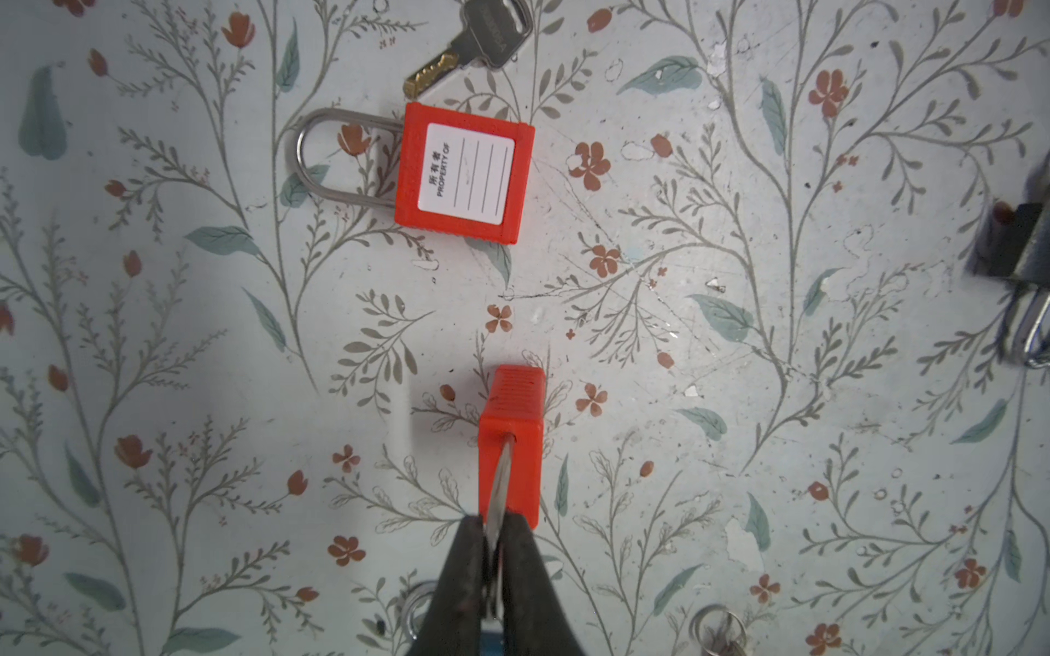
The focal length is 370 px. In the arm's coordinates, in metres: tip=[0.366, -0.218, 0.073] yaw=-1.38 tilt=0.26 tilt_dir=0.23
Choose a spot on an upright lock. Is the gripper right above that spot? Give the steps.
Upright lock: at (510, 449)
Where the gripper would land: (492, 409)
Offset right in the image ~ 0.005 m
Offset up in the image ~ 0.012 m (measured parallel to the ground, though from here the point appears below the landing spot)
Image right, in the arm's axes = (cos(yaw), sin(yaw)) = (cos(-1.38), sin(-1.38)) = (0.190, -0.982)
Image up, in the arm's axes = (-sin(yaw), cos(yaw)) = (0.982, 0.190)
Move = offset right * image right + offset up * image up = 0.005 * (0.190, -0.982) + 0.012 * (0.982, 0.190) = (0.013, -0.003) m
Goal = tip + move = (0.366, -0.218) + (0.013, -0.003) = (0.379, -0.221) m
Distance to move = sqrt(0.013**2 + (-0.003)**2) = 0.013 m
Lined up (within 0.02 m)? 0.013 < 0.02, so yes
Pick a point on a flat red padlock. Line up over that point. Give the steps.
Flat red padlock: at (467, 176)
Where the gripper would land: (492, 409)
Offset right in the image ~ -0.008 m
Offset up in the image ~ 0.090 m
Image right, in the arm's axes = (cos(yaw), sin(yaw)) = (cos(-1.38), sin(-1.38)) = (0.190, -0.982)
Image up, in the arm's axes = (-sin(yaw), cos(yaw)) = (0.982, 0.190)
Move = offset right * image right + offset up * image up = -0.008 * (0.190, -0.982) + 0.090 * (0.982, 0.190) = (0.087, 0.025) m
Goal = tip + move = (0.366, -0.218) + (0.087, 0.025) = (0.453, -0.193) m
Distance to move = sqrt(0.087**2 + 0.025**2) = 0.091 m
Lined up already (within 0.02 m)? 0.091 >= 0.02, so no
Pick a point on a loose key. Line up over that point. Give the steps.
Loose key: at (488, 33)
Where the gripper would land: (492, 409)
Offset right in the image ~ 0.000 m
Offset up in the image ~ 0.141 m
Image right, in the arm's axes = (cos(yaw), sin(yaw)) = (cos(-1.38), sin(-1.38)) = (0.190, -0.982)
Image up, in the arm's axes = (-sin(yaw), cos(yaw)) = (0.982, 0.190)
Move = offset right * image right + offset up * image up = 0.000 * (0.190, -0.982) + 0.141 * (0.982, 0.190) = (0.138, 0.027) m
Goal = tip + move = (0.366, -0.218) + (0.138, 0.027) = (0.504, -0.191) m
Distance to move = sqrt(0.138**2 + 0.027**2) = 0.141 m
Lined up already (within 0.02 m)? 0.141 >= 0.02, so no
